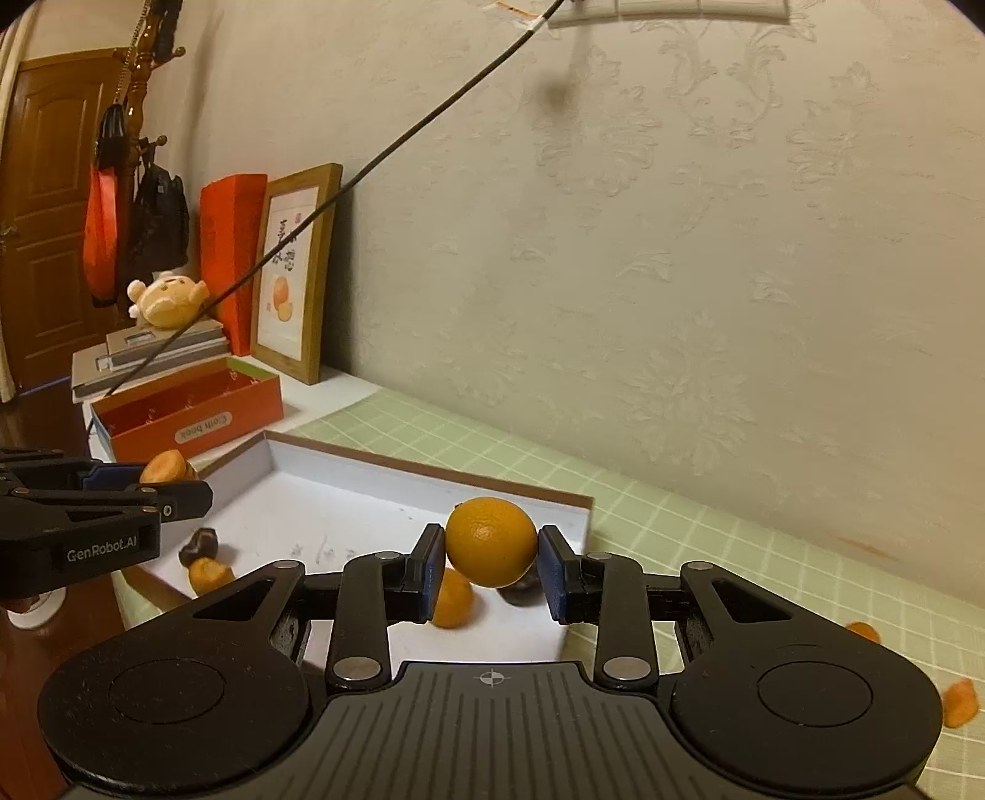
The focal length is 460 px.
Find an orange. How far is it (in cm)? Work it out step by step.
Location: (490, 540)
Opposite edges: (491, 497), (491, 588)
Size in pixels = 588 − 497 = 91 px
True size ≈ 2.8 cm
Depth = focal length × true size ÷ size in pixels = 460 × 2.8 ÷ 91 = 14.2 cm
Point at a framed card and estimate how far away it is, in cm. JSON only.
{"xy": [289, 287], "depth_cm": 69.4}
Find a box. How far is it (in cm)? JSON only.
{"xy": [203, 407], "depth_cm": 45.7}
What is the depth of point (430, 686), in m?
0.054
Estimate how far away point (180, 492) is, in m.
0.182
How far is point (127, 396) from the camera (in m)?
0.497
